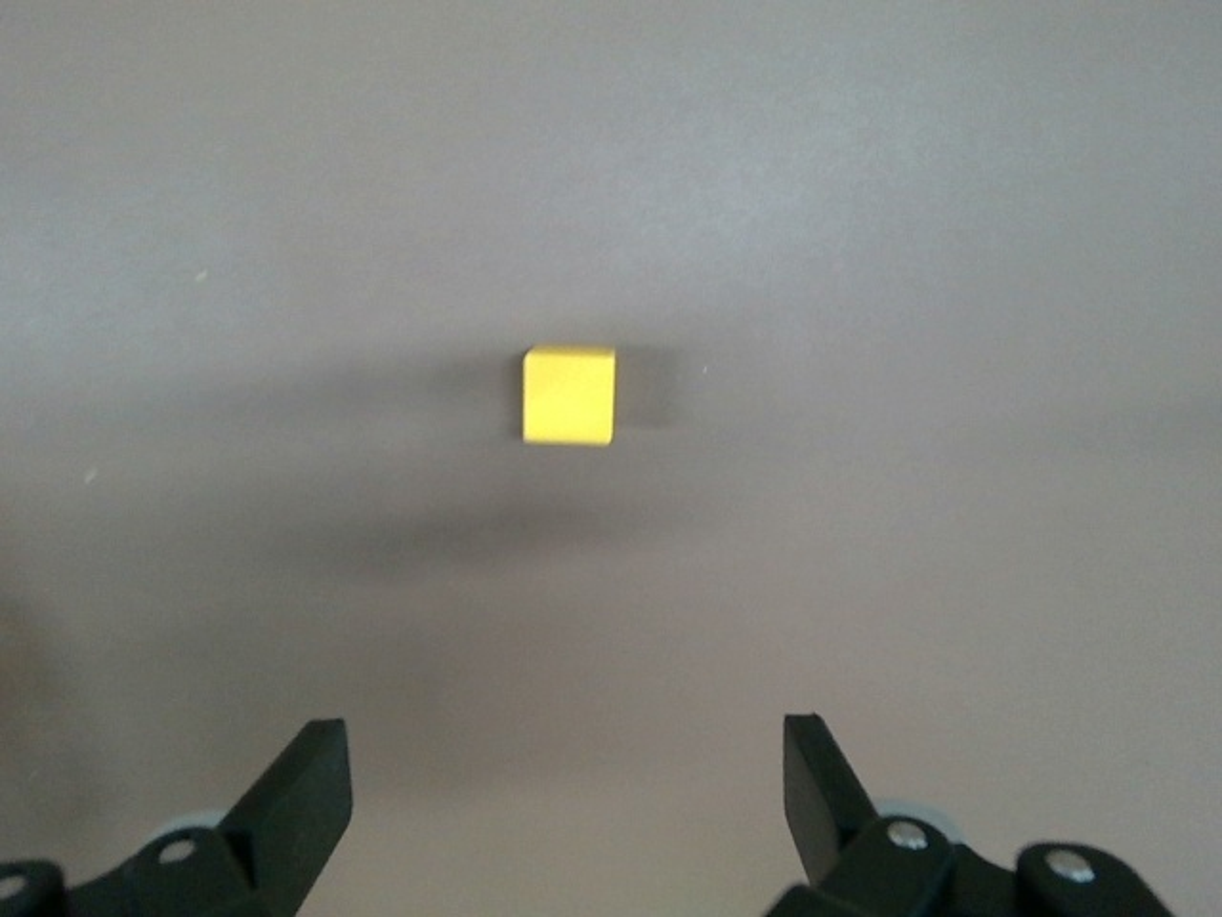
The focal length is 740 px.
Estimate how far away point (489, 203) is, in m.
0.43
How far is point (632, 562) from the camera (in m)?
0.49
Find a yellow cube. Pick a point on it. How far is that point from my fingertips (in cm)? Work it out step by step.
Where the fingertips would meet: pixel (567, 730), depth ≈ 16.4 cm
Yellow cube: pixel (566, 381), depth ≈ 41.9 cm
Forward = object depth − fingertip depth = 41.9 − 16.4 = 25.5 cm
Right of the fingertips ≈ -1.7 cm
Down from the fingertips ≈ -10.5 cm
Distance = √(forward² + right² + down²) = √(25.5² + (-1.7)² + (-10.5)²) = 27.6 cm
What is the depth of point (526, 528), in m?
0.48
